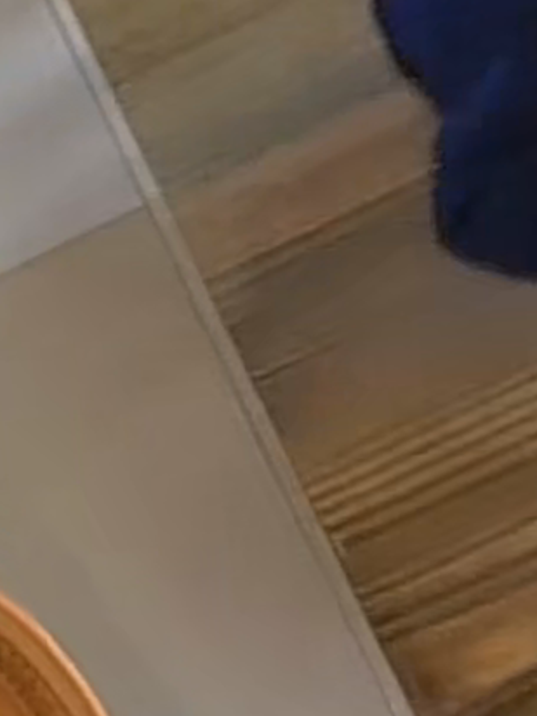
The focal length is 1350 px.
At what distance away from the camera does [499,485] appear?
53.6 cm

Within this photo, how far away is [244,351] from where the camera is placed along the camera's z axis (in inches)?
21.61

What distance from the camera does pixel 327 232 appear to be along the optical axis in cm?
55.5

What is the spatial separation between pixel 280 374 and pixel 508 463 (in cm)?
9.8

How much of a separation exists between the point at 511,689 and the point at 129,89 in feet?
0.94

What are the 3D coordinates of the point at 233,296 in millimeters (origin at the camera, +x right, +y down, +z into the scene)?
(-14, -24, 550)

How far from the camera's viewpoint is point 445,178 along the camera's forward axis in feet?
1.80

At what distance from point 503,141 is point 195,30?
13.2 centimetres

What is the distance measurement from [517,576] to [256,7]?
0.25 meters

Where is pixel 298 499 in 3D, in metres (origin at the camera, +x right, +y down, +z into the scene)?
(0.012, 0.057, 0.537)

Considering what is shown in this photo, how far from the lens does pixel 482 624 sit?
53.0 cm

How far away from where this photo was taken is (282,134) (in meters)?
0.56

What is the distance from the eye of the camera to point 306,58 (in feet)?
1.83

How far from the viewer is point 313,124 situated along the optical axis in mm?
557

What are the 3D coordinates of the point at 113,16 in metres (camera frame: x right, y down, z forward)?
(-0.062, -0.136, 0.560)

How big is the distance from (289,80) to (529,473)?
18.5 cm

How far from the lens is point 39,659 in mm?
357
